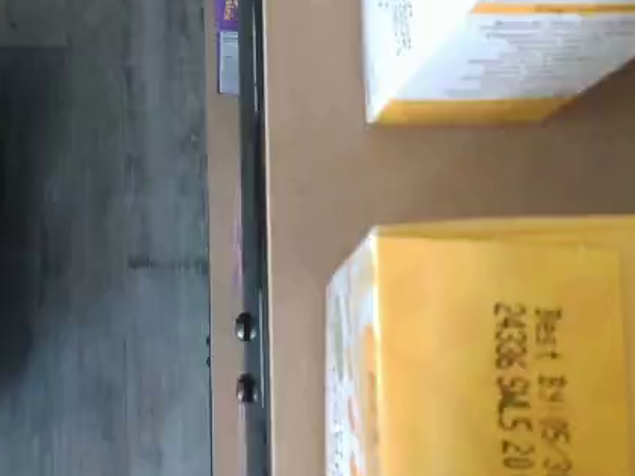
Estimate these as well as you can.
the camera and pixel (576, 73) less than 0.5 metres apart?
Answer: Yes.
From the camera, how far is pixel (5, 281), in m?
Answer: 0.951 metres.
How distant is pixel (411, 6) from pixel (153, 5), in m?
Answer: 0.857 metres.
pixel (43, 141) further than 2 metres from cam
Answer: No.
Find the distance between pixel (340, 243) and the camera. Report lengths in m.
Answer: 0.261 metres.
